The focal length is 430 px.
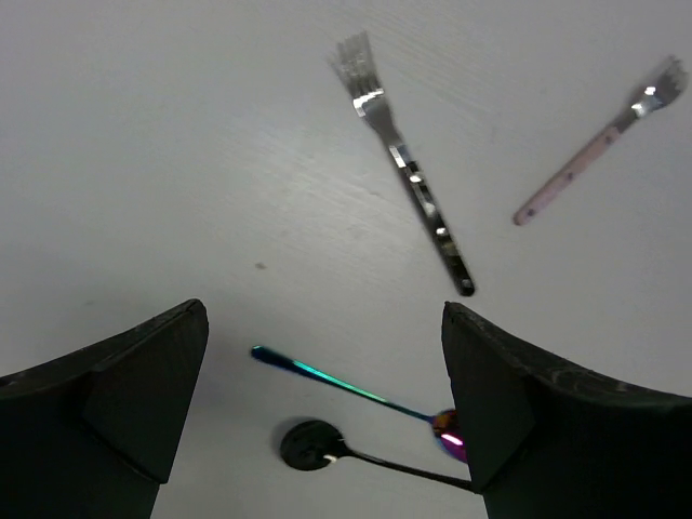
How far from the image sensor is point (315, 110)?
317 millimetres

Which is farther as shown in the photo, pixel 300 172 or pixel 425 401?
pixel 425 401

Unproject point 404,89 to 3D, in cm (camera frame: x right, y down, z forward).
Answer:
(5.2, -13.6, 32.9)

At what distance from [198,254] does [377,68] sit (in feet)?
0.641

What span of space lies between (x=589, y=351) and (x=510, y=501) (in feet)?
1.083

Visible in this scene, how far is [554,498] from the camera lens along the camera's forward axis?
0.075 metres

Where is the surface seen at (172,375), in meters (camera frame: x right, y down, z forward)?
(-0.047, 0.032, 0.119)

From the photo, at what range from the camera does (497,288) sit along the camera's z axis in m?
0.348

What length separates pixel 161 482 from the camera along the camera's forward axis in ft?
0.375

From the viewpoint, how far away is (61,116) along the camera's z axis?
288 mm

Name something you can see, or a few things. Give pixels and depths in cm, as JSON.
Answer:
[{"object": "black-bowled spoon", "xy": [308, 443], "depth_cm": 30.9}, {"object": "dark-handled fork", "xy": [416, 184], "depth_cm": 32.6}, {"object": "red-bowled spoon", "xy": [346, 383], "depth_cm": 32.8}, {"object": "pink-handled fork", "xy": [595, 151], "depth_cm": 35.6}]

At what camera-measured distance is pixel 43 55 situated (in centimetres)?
28.5

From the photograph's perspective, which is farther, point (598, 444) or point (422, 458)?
point (422, 458)

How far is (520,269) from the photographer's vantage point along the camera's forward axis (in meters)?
0.351

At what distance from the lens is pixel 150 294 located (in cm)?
30.2

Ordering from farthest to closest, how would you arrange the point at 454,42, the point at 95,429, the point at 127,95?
the point at 454,42, the point at 127,95, the point at 95,429

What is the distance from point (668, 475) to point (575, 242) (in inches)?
13.88

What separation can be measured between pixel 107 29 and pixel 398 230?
0.251m
